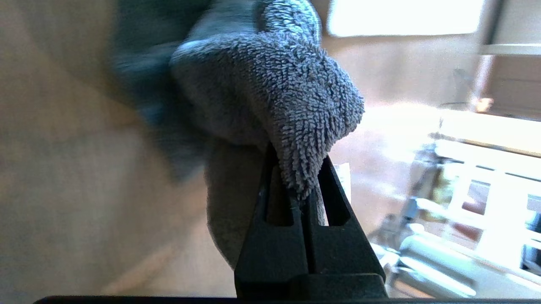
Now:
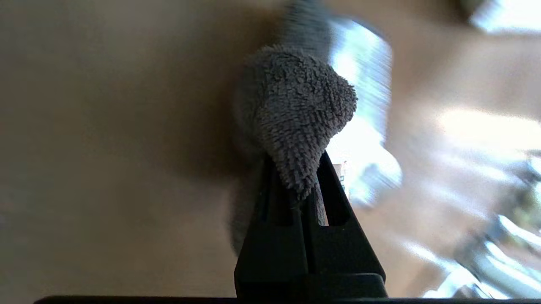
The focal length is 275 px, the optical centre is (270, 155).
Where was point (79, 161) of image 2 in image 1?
out of view
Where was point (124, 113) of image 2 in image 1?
out of view
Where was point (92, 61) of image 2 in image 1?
out of view
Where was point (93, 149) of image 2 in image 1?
out of view
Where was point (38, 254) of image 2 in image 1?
out of view
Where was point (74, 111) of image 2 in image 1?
out of view
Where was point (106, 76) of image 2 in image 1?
out of view
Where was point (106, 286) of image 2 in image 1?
out of view
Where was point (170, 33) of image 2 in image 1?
out of view
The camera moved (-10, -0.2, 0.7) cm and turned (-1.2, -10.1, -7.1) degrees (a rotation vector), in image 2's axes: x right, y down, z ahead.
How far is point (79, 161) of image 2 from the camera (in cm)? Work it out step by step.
In image 1: out of view, so can't triangulate
Estimated depth ~ 13.2 cm
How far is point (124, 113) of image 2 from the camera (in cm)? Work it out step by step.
In image 1: out of view, so can't triangulate
Estimated depth ~ 13.9 cm
